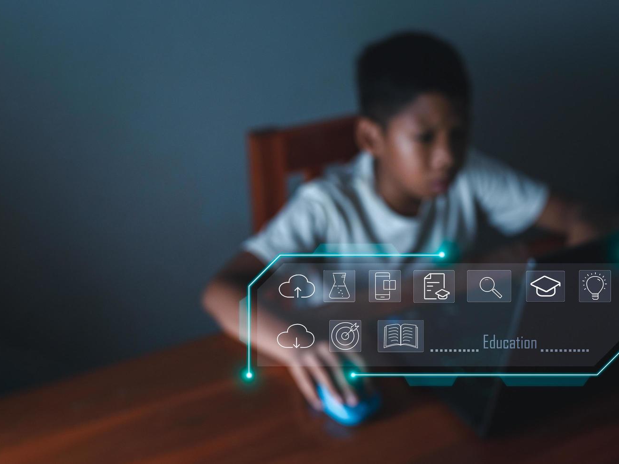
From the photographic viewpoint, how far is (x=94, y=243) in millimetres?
904

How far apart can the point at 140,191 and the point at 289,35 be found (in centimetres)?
38

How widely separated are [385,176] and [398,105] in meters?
0.13

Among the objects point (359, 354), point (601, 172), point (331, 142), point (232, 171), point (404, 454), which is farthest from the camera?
point (601, 172)

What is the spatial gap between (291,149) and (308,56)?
0.96 ft

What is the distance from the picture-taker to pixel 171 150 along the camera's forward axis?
914 mm

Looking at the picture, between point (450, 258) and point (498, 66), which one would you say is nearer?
point (450, 258)

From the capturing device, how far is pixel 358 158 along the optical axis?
2.80 ft

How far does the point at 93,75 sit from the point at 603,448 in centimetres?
80

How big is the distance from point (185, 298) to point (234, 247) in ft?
0.47

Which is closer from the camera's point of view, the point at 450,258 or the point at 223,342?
the point at 223,342

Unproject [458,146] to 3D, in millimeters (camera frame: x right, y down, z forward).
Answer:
(212, -122, 753)

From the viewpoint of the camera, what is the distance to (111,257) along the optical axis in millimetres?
929

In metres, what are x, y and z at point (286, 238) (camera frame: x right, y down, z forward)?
(-0.03, 0.01, 0.73)

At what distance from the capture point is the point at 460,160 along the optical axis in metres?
0.78

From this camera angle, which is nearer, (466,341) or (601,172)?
(466,341)

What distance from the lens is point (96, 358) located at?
3.19 ft

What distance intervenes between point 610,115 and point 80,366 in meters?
1.38

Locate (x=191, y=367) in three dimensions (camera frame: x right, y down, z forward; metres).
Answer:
(-0.12, 0.14, 0.54)

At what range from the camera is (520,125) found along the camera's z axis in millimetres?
1262

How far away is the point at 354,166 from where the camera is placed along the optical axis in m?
0.86

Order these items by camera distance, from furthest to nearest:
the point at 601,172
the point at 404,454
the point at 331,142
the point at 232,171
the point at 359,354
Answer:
the point at 601,172, the point at 232,171, the point at 331,142, the point at 359,354, the point at 404,454

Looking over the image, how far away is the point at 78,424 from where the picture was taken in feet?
1.56
